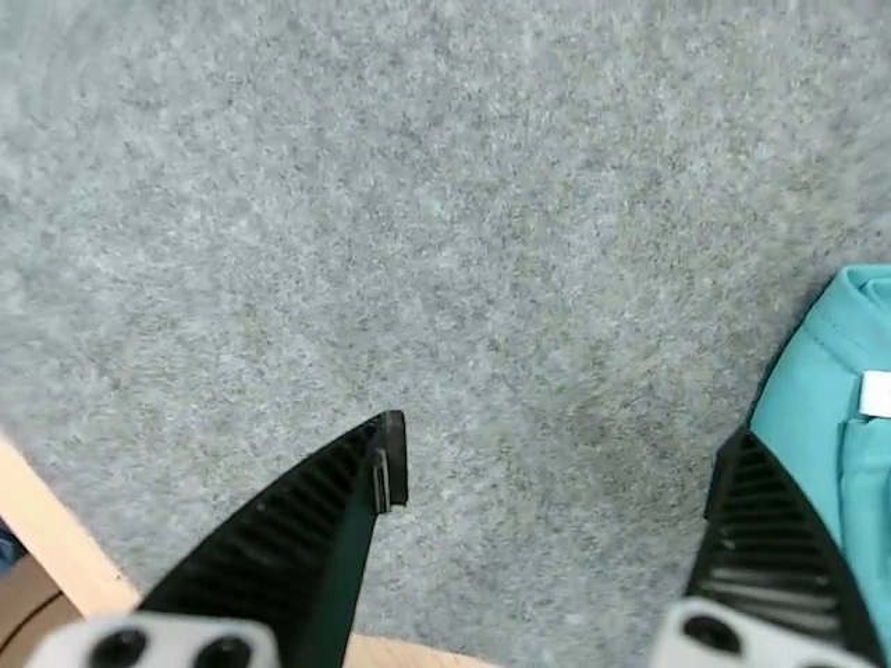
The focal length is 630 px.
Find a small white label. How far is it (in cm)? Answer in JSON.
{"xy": [877, 382], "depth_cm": 19.3}
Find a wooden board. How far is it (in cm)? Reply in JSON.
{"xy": [38, 518], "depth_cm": 22.3}
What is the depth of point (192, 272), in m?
0.205
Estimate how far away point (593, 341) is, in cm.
21.0
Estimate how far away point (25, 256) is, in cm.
20.4
